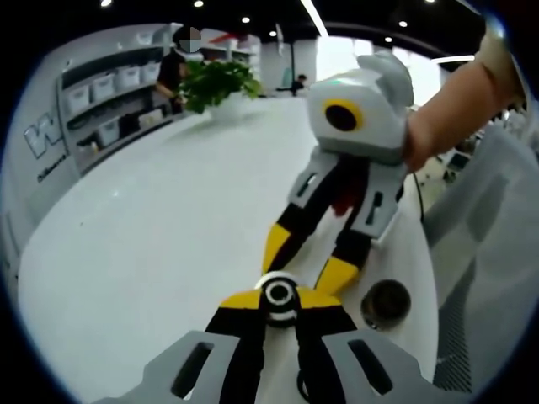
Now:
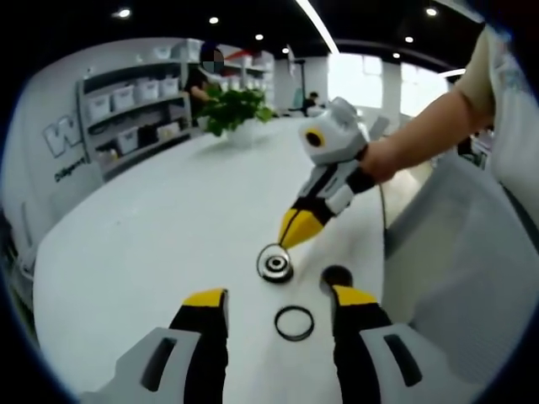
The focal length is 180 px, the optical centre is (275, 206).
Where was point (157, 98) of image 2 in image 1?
[138, 85]
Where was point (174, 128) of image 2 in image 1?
[157, 115]
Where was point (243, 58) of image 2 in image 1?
[229, 41]
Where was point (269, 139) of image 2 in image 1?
[257, 115]
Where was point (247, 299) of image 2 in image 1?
hidden
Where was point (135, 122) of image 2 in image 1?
[116, 112]
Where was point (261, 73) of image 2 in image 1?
[247, 56]
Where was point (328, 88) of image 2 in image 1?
[317, 71]
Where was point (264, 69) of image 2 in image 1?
[251, 52]
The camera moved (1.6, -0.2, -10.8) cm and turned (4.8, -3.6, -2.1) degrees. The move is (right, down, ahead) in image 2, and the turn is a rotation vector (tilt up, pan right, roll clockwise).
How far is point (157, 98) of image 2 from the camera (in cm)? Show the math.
Match in image 1: (138, 85)
Lens distortion: too large to triangulate
Depth by eye: about 145.3 cm
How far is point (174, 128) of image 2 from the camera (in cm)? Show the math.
Match in image 1: (157, 115)
Lens distortion: too large to triangulate
Depth by eye: about 201.0 cm
